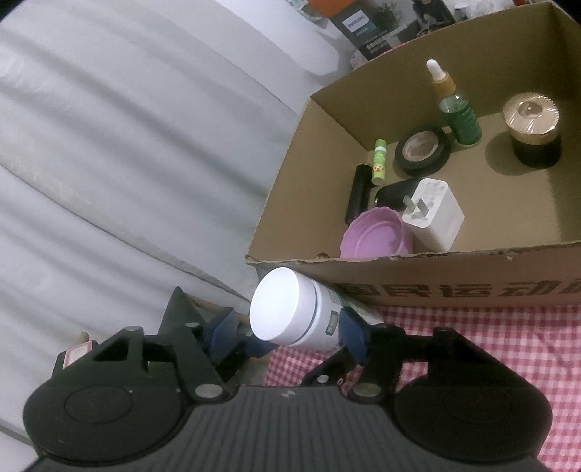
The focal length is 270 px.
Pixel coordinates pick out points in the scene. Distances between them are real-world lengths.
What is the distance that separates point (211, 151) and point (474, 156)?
3.701ft

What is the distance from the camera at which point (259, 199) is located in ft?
4.408

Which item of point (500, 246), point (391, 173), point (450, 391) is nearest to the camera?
point (450, 391)

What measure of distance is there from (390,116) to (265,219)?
0.649ft

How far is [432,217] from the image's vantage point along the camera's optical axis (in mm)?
173

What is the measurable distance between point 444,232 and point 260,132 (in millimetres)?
1231

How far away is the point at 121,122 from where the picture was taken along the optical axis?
2.848 feet

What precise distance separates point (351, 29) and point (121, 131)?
1004 millimetres

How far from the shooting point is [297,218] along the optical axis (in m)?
0.253

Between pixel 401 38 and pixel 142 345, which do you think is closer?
pixel 142 345

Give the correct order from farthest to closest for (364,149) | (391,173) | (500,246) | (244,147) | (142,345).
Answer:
(244,147) > (364,149) > (391,173) > (500,246) > (142,345)

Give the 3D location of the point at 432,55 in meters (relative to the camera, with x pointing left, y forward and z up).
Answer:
(-0.143, 0.188, 0.190)

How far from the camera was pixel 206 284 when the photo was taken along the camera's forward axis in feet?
3.534

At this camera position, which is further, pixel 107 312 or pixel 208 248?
pixel 208 248

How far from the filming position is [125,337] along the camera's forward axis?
0.074 meters

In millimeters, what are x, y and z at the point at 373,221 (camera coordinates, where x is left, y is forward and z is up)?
(-85, 260, 26)

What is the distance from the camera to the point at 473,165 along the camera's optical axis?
207 mm

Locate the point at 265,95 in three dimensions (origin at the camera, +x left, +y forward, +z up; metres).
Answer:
(0.118, 1.262, 0.803)

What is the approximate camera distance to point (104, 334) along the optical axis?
81.5cm

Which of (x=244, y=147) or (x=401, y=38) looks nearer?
(x=401, y=38)

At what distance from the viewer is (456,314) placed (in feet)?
0.572

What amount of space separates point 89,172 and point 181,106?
49.4 centimetres

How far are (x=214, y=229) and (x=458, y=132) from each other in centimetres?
106.9
